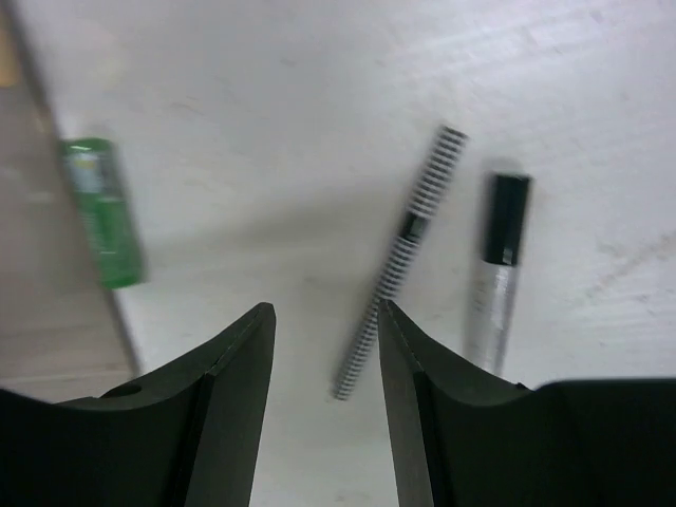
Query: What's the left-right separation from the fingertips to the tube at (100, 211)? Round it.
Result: Left by 4 in
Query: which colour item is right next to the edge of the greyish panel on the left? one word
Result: green
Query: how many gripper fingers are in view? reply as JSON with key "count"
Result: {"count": 2}
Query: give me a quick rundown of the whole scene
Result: A black two-finger gripper is open over a pale, slightly marked surface. A black-and-white striped stick lies near the middle, with a black-and-white marker-like item to its right. On the left, a small green item lies against the edge of a greyish panel or box.
